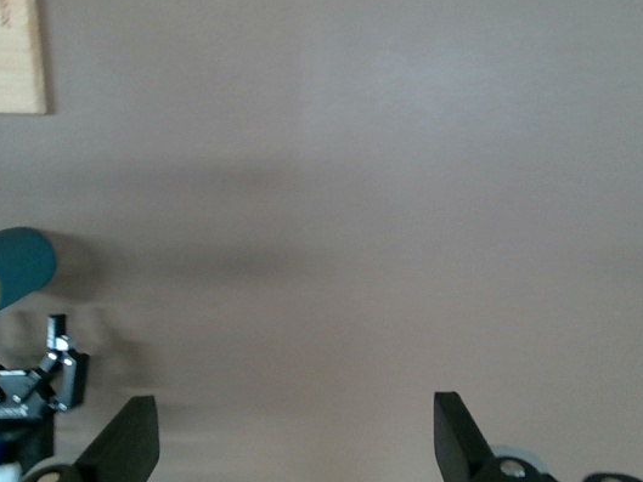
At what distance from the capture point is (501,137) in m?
0.49

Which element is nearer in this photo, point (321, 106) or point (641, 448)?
point (321, 106)

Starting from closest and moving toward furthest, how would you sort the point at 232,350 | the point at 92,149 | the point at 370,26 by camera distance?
the point at 370,26, the point at 92,149, the point at 232,350

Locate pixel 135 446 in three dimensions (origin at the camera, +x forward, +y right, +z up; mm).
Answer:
(133, -52, -58)

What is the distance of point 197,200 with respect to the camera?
0.53 meters

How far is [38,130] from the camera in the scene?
20.16 inches

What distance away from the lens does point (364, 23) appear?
1.544 ft

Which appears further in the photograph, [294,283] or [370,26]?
[294,283]

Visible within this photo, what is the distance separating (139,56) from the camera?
488 millimetres

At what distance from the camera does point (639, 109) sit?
48.0 centimetres

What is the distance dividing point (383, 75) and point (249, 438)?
46.5cm

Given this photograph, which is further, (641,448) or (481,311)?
(641,448)

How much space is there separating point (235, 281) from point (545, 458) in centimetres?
44.7

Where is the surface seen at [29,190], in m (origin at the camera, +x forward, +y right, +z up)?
(0.531, -0.330, 0.058)

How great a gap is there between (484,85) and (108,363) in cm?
54.2

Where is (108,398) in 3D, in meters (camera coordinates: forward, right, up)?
(0.595, -0.267, -0.198)

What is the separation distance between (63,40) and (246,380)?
43.1cm

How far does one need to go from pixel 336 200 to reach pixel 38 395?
374 mm

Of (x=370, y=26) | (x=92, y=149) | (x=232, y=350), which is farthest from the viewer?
(x=232, y=350)

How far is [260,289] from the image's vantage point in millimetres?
549

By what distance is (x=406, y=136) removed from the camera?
498 millimetres

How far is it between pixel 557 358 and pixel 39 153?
640 mm

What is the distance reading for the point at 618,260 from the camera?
1.713ft
